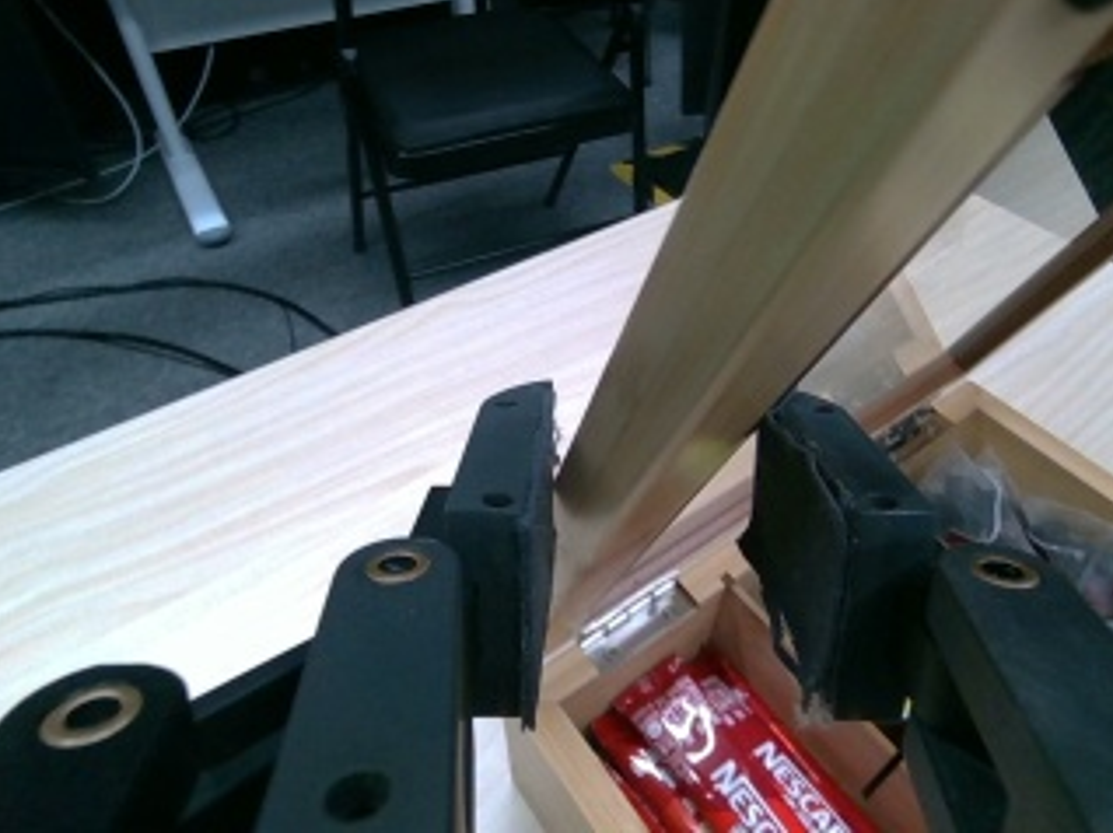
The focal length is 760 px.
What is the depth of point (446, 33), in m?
1.270
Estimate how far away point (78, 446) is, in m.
0.372
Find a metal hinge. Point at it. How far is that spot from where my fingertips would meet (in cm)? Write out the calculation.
Where the fingertips would meet: pixel (659, 463), depth ~ 11.4 cm
Metal hinge: pixel (617, 631), depth ~ 23.3 cm
Forward = object depth - fingertip depth = 23.3 - 11.4 = 11.9 cm
Right of the fingertips ~ -0.2 cm
Down from the fingertips ~ 6.0 cm
Straight-line distance = sqrt(forward**2 + right**2 + down**2) = sqrt(11.9**2 + (-0.2)**2 + 6.0**2) = 13.3 cm
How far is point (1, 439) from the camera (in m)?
1.186
